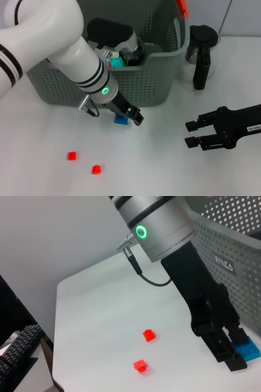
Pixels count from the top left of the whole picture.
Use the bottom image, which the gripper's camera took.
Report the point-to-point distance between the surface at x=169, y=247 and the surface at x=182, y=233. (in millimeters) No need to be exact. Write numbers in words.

Seventeen millimetres.

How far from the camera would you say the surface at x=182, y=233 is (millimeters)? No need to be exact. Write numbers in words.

Two hundred fifty-six millimetres.

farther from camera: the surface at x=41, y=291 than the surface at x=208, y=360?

Yes.

